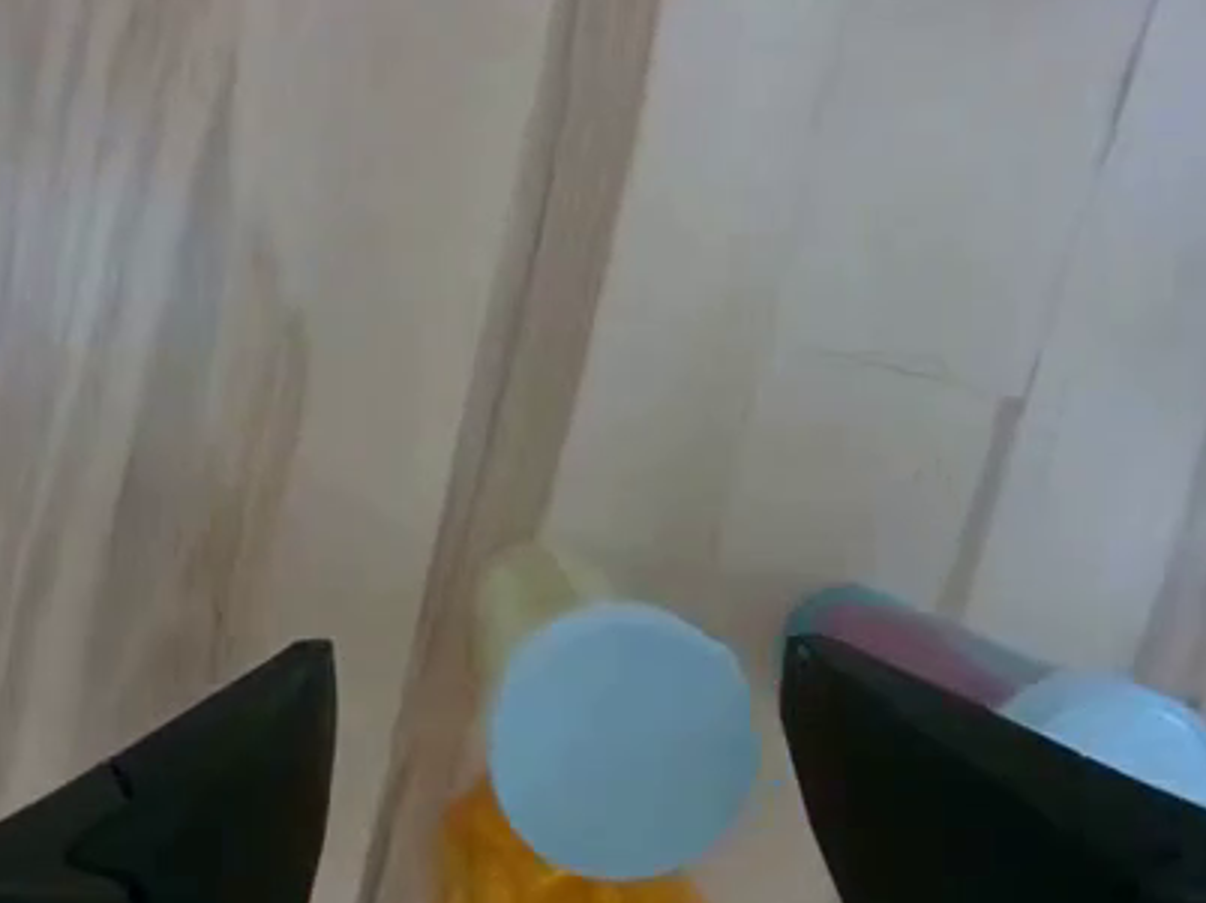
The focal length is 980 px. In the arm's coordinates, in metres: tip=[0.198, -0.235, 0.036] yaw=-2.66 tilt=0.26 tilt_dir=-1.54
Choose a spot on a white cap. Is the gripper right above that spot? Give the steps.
White cap: at (625, 748)
Spot straight below the gripper: (561, 683)
Offset right in the image ≈ 0.002 m
Offset up in the image ≈ 0.000 m
Image right, in the arm's axes = (cos(yaw), sin(yaw)) = (cos(-2.66), sin(-2.66)) = (-0.886, -0.463)
Image up, in the arm's axes = (-sin(yaw), cos(yaw)) = (0.463, -0.886)
Move = offset right * image right + offset up * image up = 0.002 * (-0.886, -0.463) + 0.000 * (0.463, -0.886) = (-0.002, -0.001) m
New position = tip + move = (0.198, -0.235) + (-0.002, -0.001) = (0.196, -0.236) m
Distance to move = sqrt((-0.002)^2 + (-0.001)^2) = 0.002 m
Lined up (within 0.02 m)? 0.002 < 0.02, so yes
